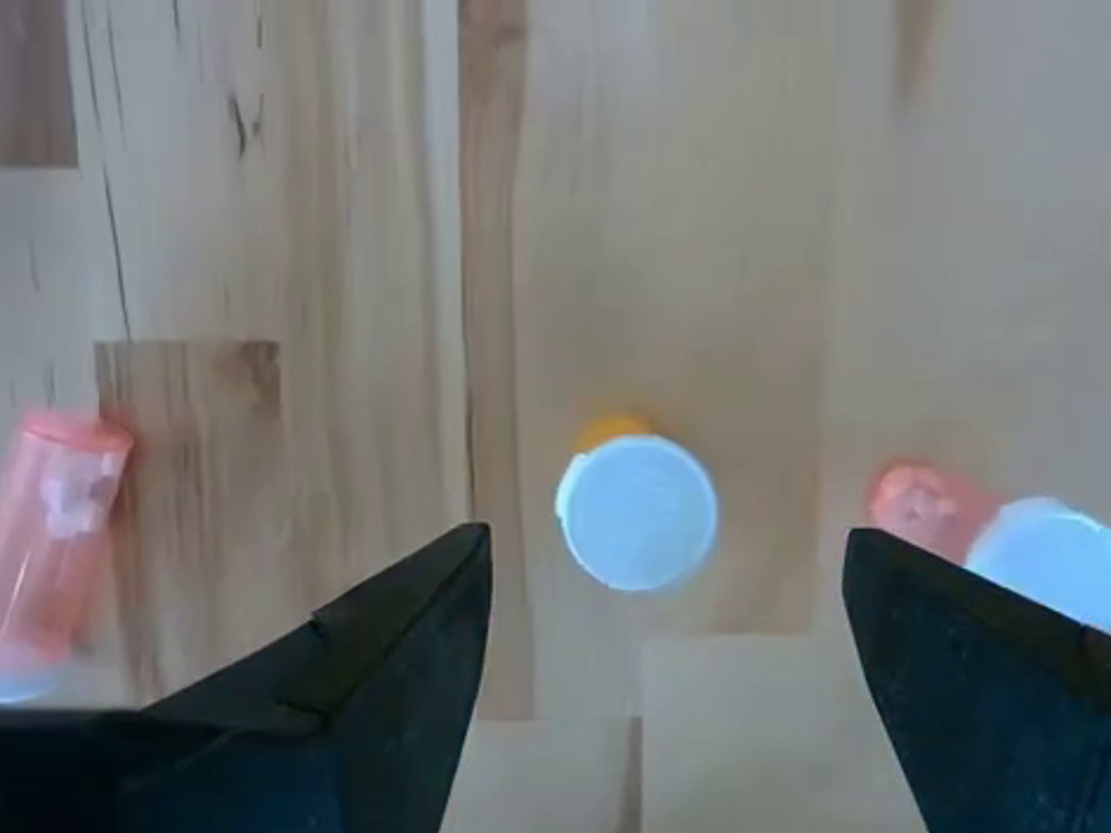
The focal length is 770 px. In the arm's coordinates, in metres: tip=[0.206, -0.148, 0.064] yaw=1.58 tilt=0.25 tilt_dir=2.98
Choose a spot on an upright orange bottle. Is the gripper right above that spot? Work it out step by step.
Upright orange bottle: at (638, 510)
Going straight down, the gripper lands at: (665, 525)
Offset right in the image ≈ -0.005 m
Offset up in the image ≈ 0.002 m
Image right, in the arm's axes = (cos(yaw), sin(yaw)) = (cos(1.58), sin(1.58)) = (-0.009, 1.000)
Image up, in the arm's axes = (-sin(yaw), cos(yaw)) = (-1.000, -0.009)
Move = offset right × image right + offset up × image up = -0.005 × (-0.009, 1.000) + 0.002 × (-1.000, -0.009) = (-0.002, -0.005) m
Goal = tip + move = (0.206, -0.148) + (-0.002, -0.005) = (0.204, -0.153) m
Length of the move = √((-0.002)² + (-0.005)²) = 0.005 m
Lined up (within 0.02 m)? 0.005 < 0.02, so yes
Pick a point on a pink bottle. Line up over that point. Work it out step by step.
Pink bottle: at (29, 555)
Going straight down, the gripper lands at: (665, 525)
Offset right in the image ≈ -0.146 m
Offset up in the image ≈ -0.018 m
Image right, in the arm's axes = (cos(yaw), sin(yaw)) = (cos(1.58), sin(1.58)) = (-0.009, 1.000)
Image up, in the arm's axes = (-sin(yaw), cos(yaw)) = (-1.000, -0.009)
Move = offset right × image right + offset up × image up = -0.146 × (-0.009, 1.000) + (-0.018) × (-1.000, -0.009) = (0.019, -0.146) m
Goal = tip + move = (0.206, -0.148) + (0.019, -0.146) = (0.225, -0.294) m
Length of the move = √(0.019² + (-0.146)²) = 0.147 m
Lined up before moving (within 0.02 m)? 0.147 ≥ 0.02, so no
